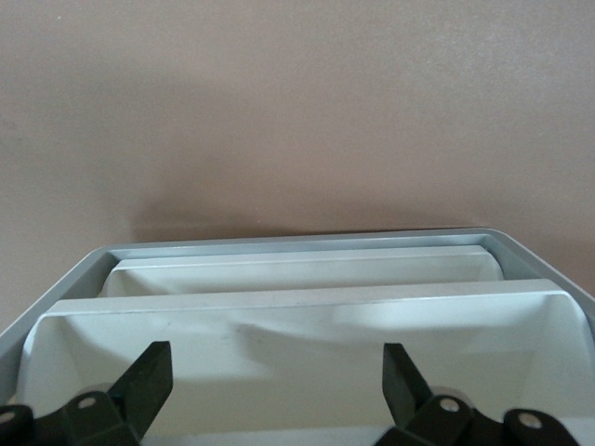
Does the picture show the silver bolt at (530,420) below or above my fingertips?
Below.

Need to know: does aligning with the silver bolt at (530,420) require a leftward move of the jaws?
No.

